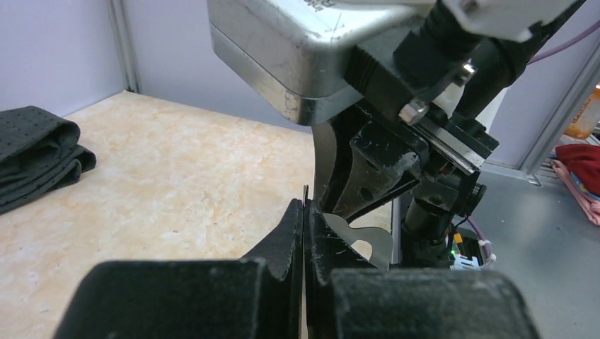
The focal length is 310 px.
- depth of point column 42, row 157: 49 centimetres.
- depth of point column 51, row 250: 38 centimetres.
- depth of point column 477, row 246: 48 centimetres.
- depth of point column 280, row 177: 57 centimetres.
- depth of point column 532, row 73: 60 centimetres.
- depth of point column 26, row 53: 58 centimetres.
